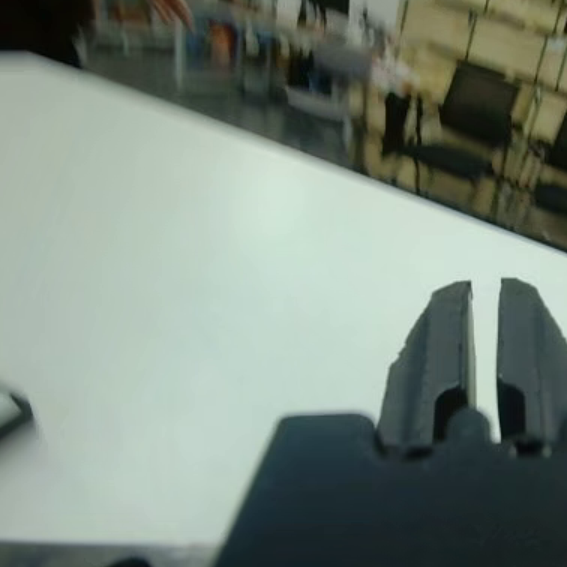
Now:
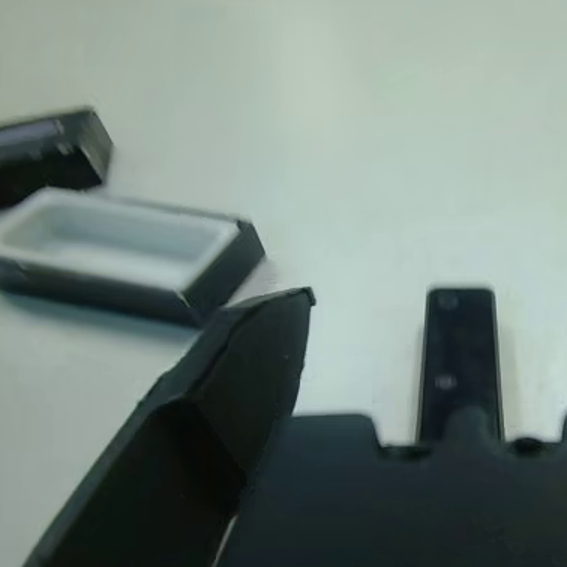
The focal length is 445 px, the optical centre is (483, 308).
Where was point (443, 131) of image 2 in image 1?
[286, 332]
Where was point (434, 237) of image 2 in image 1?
[215, 441]
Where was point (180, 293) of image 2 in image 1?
out of view
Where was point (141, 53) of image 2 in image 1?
[53, 191]
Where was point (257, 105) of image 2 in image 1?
[128, 271]
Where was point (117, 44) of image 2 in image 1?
[36, 176]
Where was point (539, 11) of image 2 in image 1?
[430, 236]
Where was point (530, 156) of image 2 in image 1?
[350, 372]
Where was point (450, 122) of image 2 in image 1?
[298, 324]
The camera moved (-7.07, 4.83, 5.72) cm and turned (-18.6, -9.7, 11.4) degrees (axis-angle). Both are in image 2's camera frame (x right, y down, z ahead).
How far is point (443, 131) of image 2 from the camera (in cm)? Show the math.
Match in image 1: (286, 332)
Lens distortion: small
With the camera's turn undone = (286, 332) rotated by (18.6, 9.7, -11.4) degrees = (361, 219)
Shift in y = 219 - 131 = 88 px
Pixels from centre = 219 - 308 = -89 px
Depth = (focal length * move down - pixels from centre * move ahead) / shift = (445 * 4.83 - (-89) * 5.72) / 88 = (2149.35 - (-509.08)) / 88 = 2658.43 / 88 = 30.2 cm
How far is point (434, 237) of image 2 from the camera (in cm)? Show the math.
Match in image 1: (215, 441)
Lens distortion: small
With the camera's turn undone = (215, 441) rotated by (18.6, 9.7, -11.4) degrees = (333, 326)
Shift in x = 333 - 434 = -101 px
Pixels from centre = 333 - 483 = -150 px
Depth = (focal length * move right - pixels from centre * move ahead) / shift = (445 * (-7.07) - (-150) * 5.72) / (-101) = (-3146.15 - (-858)) / (-101) = -2288.15 / (-101) = 22.7 cm
